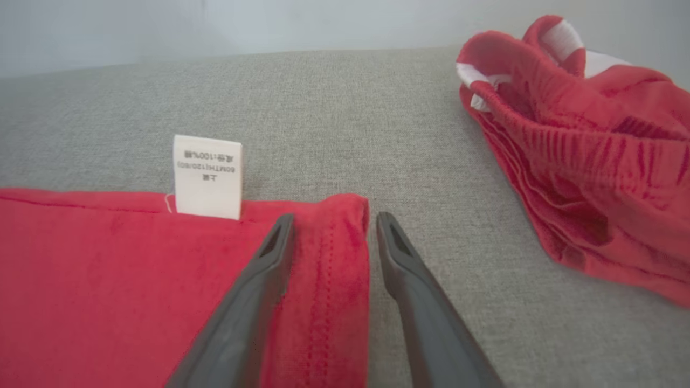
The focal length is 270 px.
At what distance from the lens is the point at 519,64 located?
126 millimetres

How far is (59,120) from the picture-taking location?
0.173 metres

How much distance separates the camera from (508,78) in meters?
0.144

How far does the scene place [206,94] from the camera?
189 mm

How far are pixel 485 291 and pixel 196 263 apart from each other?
12.0cm

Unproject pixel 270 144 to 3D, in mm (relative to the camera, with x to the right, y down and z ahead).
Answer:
(-44, -40, 154)

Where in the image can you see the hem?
(334, 258)

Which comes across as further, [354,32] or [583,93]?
[354,32]

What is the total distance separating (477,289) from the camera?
0.350 feet

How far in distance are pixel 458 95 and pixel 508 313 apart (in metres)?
0.147

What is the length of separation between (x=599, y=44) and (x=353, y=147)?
467mm

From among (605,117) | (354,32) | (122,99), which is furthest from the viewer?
(354,32)

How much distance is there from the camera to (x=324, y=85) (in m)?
0.193

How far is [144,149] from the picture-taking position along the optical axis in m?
0.153

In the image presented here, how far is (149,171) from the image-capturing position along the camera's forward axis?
142 millimetres

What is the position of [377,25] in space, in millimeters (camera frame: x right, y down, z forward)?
(42, -251, 347)

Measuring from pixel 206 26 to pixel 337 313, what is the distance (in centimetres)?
42.0

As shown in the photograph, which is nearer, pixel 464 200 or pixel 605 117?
pixel 605 117
